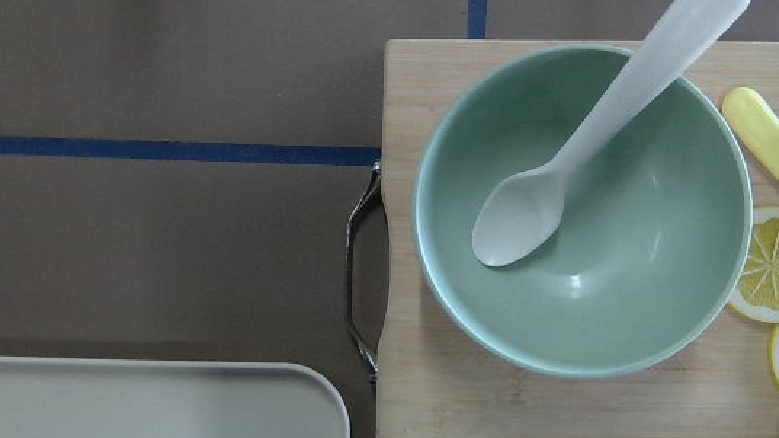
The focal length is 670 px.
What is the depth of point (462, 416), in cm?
34.0
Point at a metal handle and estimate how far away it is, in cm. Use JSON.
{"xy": [369, 198], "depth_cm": 36.0}
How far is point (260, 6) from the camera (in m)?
0.367
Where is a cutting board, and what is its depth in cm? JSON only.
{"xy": [682, 435], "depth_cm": 34.0}
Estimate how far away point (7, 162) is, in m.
0.368
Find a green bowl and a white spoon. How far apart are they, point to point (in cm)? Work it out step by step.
Green bowl: at (637, 271), depth ≈ 31.1 cm
White spoon: at (521, 213), depth ≈ 30.9 cm
Difference in the image plane ≈ 6.0 cm
Depth difference = 31.1 - 30.9 = 0.2 cm
Distance = √(difference in the image plane² + depth difference²) = √(6.0² + 0.2²) = 6.0 cm
